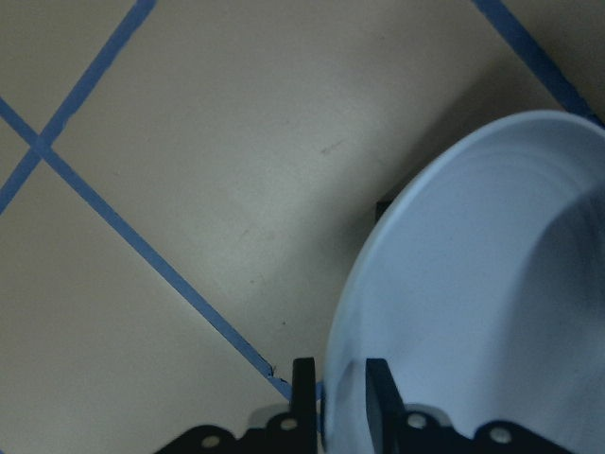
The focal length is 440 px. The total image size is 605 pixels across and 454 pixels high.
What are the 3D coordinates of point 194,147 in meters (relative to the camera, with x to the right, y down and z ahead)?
(-0.065, -0.048, 0.256)

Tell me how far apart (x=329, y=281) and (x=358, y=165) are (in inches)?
2.81

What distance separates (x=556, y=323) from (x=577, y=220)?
0.056m

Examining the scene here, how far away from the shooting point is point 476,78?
22.2 centimetres

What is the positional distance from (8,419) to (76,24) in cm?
29.7

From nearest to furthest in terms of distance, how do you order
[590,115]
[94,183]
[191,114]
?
1. [590,115]
2. [191,114]
3. [94,183]

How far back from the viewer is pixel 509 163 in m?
0.192

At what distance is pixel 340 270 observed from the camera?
0.261 m

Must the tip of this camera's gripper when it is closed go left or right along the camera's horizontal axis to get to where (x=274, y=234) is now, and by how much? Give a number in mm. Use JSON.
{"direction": "left", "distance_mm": 31}

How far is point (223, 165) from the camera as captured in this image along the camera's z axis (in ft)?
0.838

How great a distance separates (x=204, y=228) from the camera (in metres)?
0.268

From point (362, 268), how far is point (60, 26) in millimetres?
224

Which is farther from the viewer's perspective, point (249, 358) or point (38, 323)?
point (38, 323)

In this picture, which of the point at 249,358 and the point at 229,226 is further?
the point at 249,358

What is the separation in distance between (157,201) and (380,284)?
0.505 feet

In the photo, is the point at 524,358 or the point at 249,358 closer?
the point at 524,358

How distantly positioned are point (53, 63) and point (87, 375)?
211 millimetres

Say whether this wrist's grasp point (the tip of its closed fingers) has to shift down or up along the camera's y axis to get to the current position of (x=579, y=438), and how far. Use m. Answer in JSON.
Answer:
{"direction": "down", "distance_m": 0.052}

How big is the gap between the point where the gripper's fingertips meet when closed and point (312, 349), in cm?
12.0

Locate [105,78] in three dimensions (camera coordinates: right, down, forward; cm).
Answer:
(-11.6, -8.7, 25.3)

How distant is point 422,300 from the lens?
0.660 feet

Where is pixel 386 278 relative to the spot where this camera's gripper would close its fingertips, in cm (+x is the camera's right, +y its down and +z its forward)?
(2.2, -3.6, 2.5)

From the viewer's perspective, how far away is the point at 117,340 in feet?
0.988

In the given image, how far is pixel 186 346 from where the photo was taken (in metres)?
0.293

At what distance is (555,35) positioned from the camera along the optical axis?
211mm

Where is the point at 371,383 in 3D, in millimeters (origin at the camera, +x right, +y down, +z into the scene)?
(21, 49, 140)

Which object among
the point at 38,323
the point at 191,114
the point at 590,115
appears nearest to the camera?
the point at 590,115
